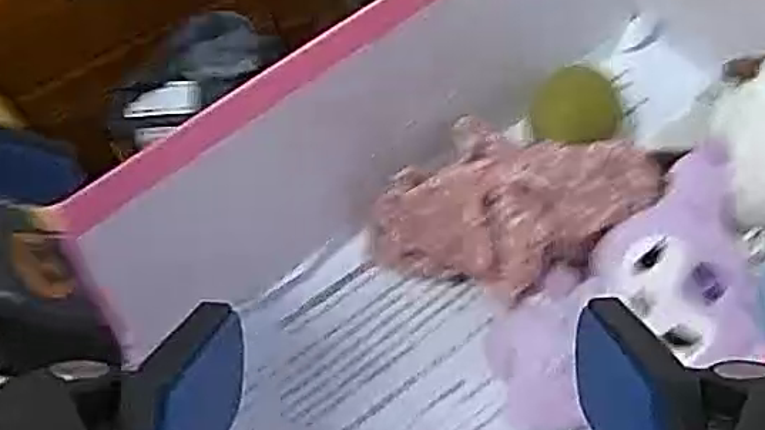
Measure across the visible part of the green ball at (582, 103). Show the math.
Actual size ≈ 3.9 cm
Opposite edges: (532, 103), (621, 103)
Size in pixels = 621 − 532 = 89 px
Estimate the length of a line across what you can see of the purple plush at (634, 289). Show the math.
Actual size ≈ 10.2 cm
Opposite edges: (485, 349), (743, 246)
Size in pixels = √((743 − 485)² + (349 − 246)²) = 278 px
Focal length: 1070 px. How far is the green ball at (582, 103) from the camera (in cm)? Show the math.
Depth = focal length × actual size ÷ size in pixels = 1070 × 3.9 ÷ 89 = 46.9 cm
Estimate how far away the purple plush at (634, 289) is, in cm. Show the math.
Depth = focal length × actual size ÷ size in pixels = 1070 × 10.2 ÷ 278 = 39.3 cm
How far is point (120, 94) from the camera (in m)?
1.178
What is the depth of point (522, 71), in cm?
47.8
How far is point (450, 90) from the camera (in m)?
0.452
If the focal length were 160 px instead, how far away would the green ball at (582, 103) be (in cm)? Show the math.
Depth = focal length × actual size ÷ size in pixels = 160 × 3.9 ÷ 89 = 7.0 cm
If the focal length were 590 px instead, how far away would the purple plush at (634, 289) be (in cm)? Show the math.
Depth = focal length × actual size ÷ size in pixels = 590 × 10.2 ÷ 278 = 21.6 cm
